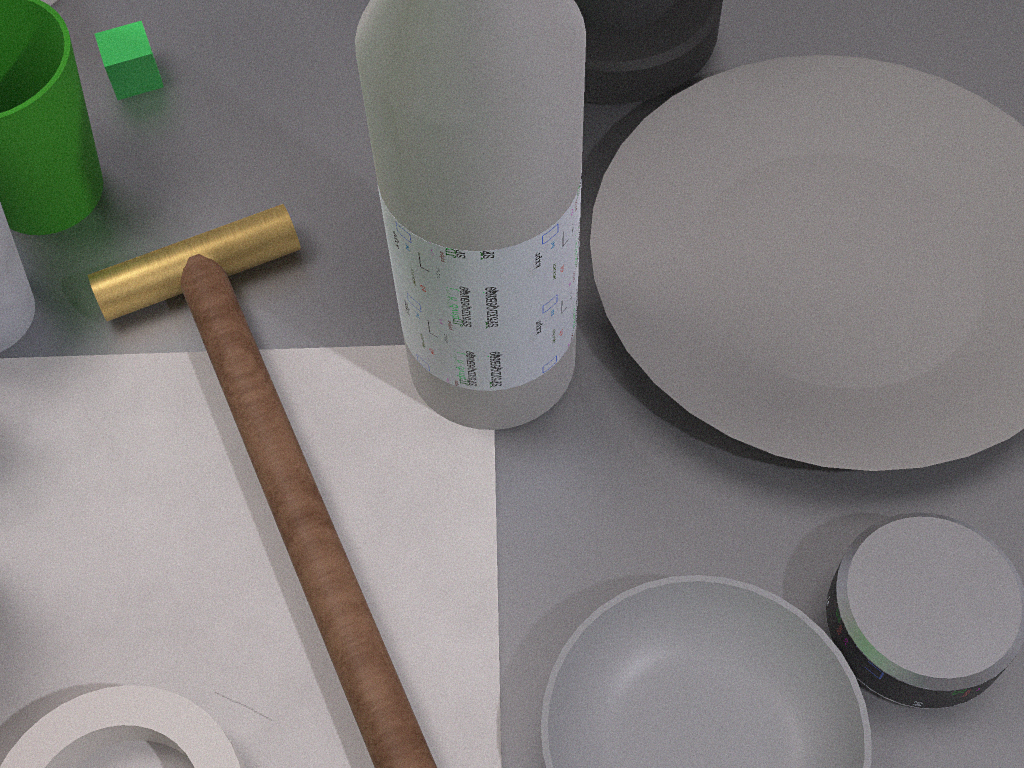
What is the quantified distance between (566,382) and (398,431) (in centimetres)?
9.0

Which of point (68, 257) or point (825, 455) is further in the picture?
point (68, 257)

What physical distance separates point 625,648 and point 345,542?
146 millimetres

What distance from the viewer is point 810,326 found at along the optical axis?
0.723 meters

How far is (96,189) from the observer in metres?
0.773

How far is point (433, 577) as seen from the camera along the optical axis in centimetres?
65.9

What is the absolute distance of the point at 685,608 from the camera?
0.631 metres

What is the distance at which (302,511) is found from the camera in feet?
2.133

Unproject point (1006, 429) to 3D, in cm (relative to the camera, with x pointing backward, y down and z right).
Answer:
(-66.8, 2.2, 24.1)

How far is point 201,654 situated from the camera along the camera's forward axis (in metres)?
0.642

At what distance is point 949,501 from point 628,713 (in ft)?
0.637

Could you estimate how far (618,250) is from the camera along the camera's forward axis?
733 millimetres

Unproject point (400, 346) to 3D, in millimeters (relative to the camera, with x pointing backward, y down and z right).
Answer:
(-726, -20, -59)

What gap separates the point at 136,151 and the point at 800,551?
0.441 m

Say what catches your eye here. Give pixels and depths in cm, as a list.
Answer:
- can (926, 610): 60.9 cm
- block (129, 60): 79.7 cm

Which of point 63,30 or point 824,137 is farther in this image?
point 824,137

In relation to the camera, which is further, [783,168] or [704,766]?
[783,168]

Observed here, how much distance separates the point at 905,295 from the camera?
2.399 ft
